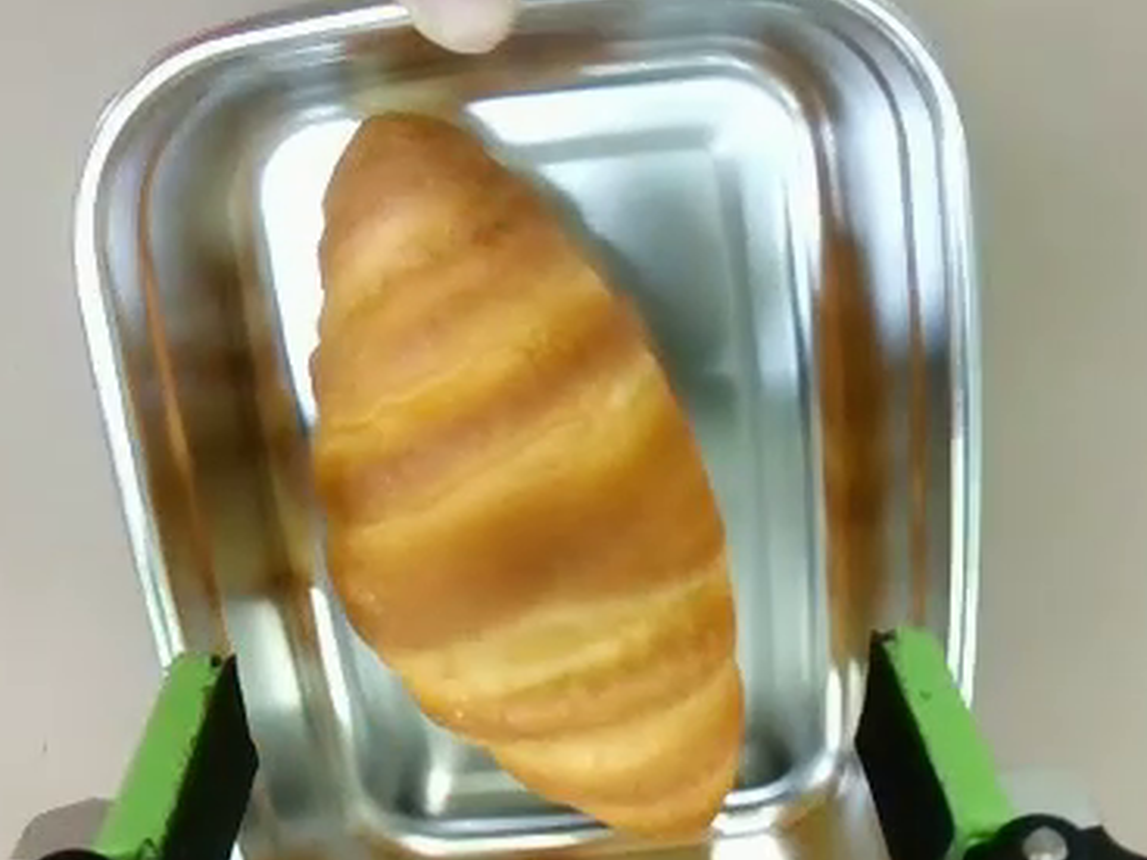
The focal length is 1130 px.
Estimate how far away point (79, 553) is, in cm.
22.6
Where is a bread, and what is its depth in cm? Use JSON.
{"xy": [512, 487], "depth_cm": 16.8}
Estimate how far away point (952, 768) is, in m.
0.111
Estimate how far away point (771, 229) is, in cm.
20.4
